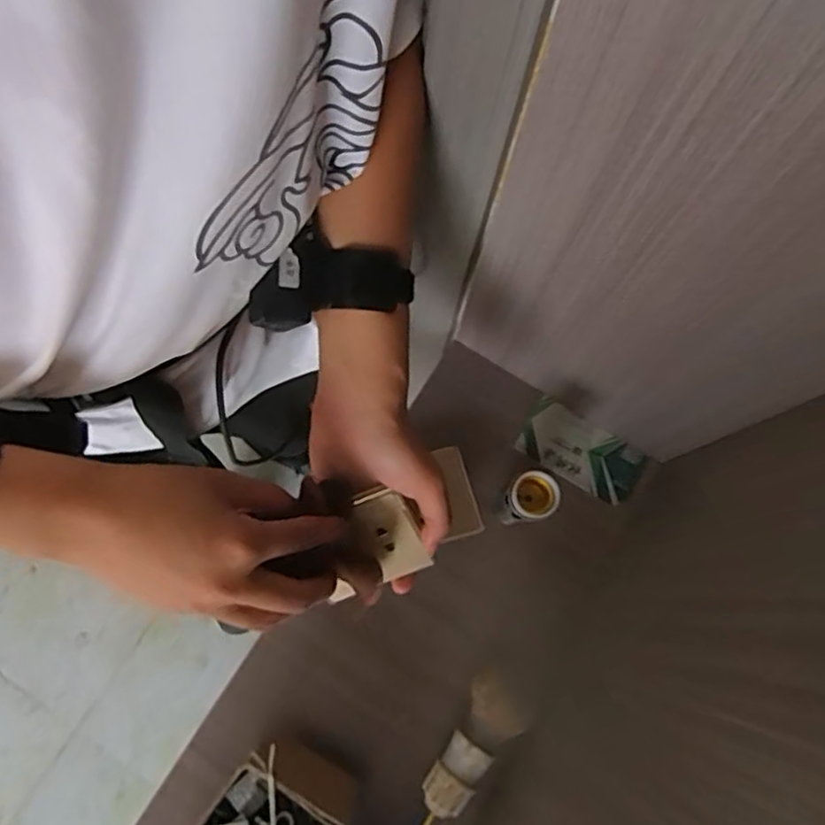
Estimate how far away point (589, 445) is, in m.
0.63
